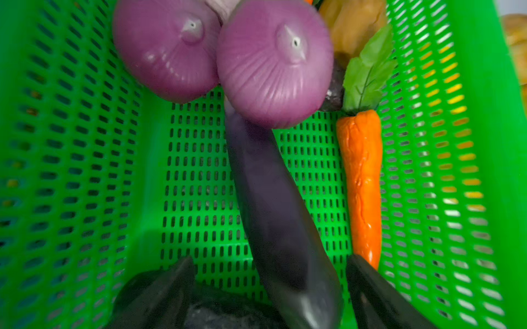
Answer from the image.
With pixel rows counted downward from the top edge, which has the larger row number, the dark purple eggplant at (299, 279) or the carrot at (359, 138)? the dark purple eggplant
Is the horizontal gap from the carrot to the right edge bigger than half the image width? no
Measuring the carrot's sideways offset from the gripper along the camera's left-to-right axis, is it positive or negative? positive
